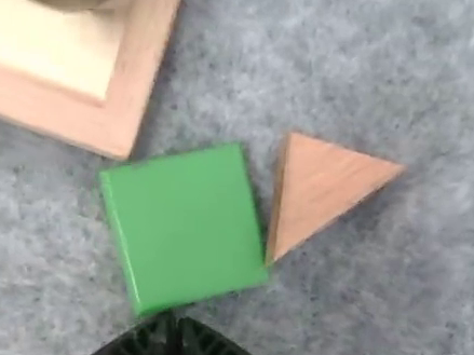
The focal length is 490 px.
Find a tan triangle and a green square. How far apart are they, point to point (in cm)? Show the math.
Tan triangle: at (319, 190), depth: about 12.4 cm
Green square: at (181, 227), depth: about 11.7 cm
Difference in the image plane: about 3.6 cm
Depth difference = 12.4 - 11.7 = 0.7 cm
Distance = sqrt(difference in the image plane^2 + depth difference^2) = sqrt(3.6^2 + 0.7^2) = 3.7 cm
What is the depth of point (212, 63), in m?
0.126
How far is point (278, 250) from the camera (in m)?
0.122
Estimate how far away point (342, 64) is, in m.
0.133
